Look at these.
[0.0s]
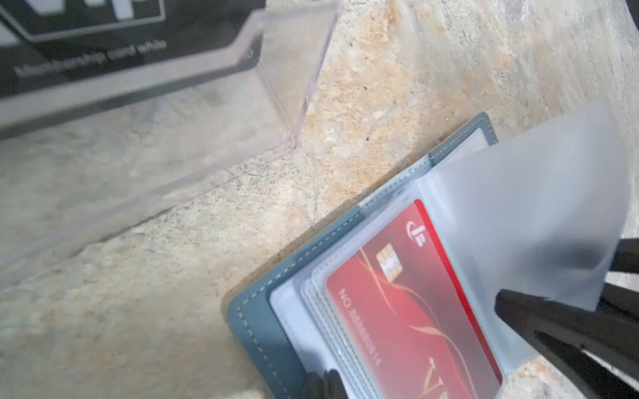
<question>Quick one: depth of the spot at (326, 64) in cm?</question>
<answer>12.4 cm.</answer>
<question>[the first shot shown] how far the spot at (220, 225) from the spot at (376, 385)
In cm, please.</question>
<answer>6.9 cm.</answer>
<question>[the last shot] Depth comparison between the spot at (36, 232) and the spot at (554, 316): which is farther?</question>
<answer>The spot at (554, 316).</answer>
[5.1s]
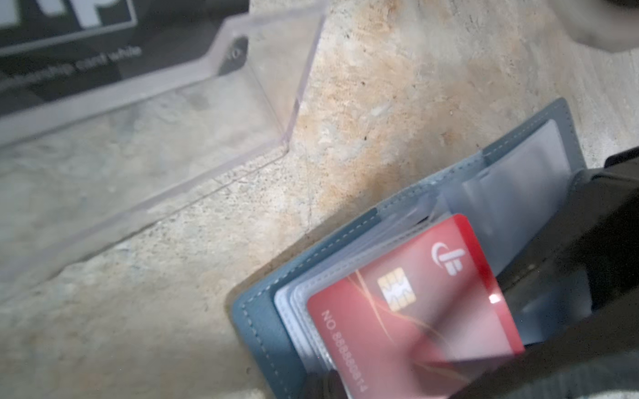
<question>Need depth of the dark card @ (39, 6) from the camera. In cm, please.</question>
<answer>5.2 cm.</answer>
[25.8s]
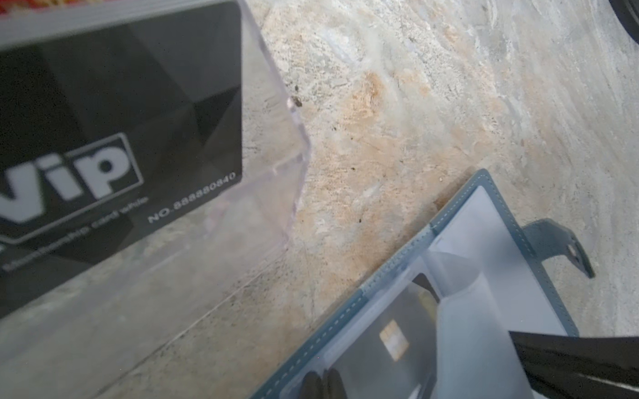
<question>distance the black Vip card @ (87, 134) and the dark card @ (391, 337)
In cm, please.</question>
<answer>10.4 cm.</answer>
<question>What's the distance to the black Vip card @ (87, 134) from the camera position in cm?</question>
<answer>5.5 cm.</answer>
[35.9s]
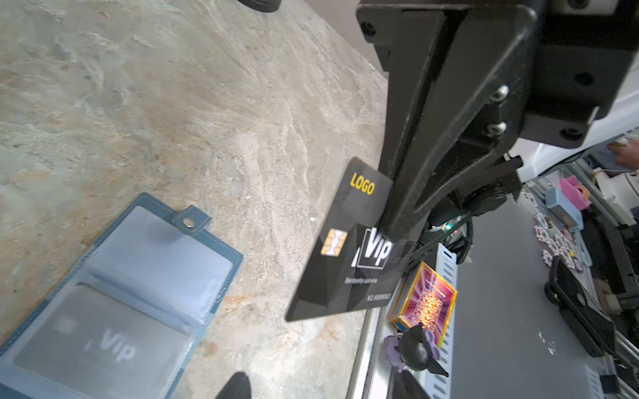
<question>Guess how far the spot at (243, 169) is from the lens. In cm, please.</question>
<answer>34.2 cm.</answer>
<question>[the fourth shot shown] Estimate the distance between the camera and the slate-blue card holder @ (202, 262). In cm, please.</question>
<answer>26.6 cm.</answer>
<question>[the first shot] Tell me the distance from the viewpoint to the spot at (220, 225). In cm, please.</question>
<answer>9.3 cm.</answer>
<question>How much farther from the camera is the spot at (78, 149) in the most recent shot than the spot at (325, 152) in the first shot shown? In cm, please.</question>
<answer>14.5 cm.</answer>
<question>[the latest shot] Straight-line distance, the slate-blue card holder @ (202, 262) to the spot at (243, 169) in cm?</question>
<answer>11.2 cm.</answer>
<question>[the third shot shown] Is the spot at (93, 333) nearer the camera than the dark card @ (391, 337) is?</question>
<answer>Yes.</answer>
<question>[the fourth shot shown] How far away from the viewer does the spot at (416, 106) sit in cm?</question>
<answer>11.6 cm.</answer>
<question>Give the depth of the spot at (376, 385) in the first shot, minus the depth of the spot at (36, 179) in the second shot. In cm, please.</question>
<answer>2.6 cm.</answer>
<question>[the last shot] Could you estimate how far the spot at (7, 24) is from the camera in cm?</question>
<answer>27.6 cm.</answer>
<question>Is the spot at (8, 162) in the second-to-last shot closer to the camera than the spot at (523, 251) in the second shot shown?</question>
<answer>Yes.</answer>
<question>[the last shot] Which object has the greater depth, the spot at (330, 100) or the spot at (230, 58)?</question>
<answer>The spot at (330, 100).</answer>
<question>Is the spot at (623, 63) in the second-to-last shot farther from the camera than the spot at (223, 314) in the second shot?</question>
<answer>Yes.</answer>
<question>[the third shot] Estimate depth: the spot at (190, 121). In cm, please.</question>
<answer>7.0 cm.</answer>
